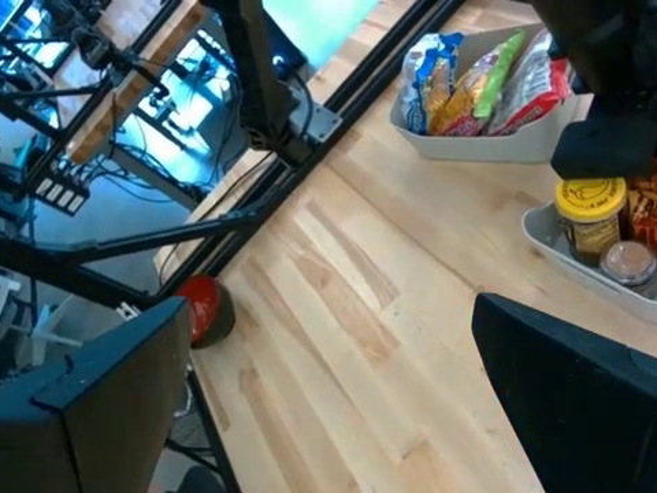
(1) Lateral offset, tool tip to the jar located at <587, 206>?
A. right: 8.5 inches
B. left: 8.5 inches
Solution: A
